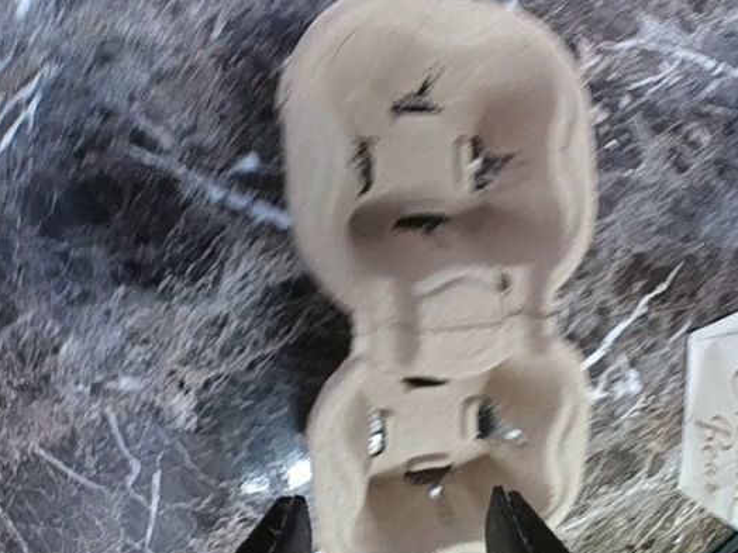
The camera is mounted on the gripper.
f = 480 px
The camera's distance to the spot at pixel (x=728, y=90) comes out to nine inches.
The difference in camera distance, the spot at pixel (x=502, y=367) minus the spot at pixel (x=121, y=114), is one inch.
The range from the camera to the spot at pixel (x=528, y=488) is seven inches.
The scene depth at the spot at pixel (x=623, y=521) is nine inches.
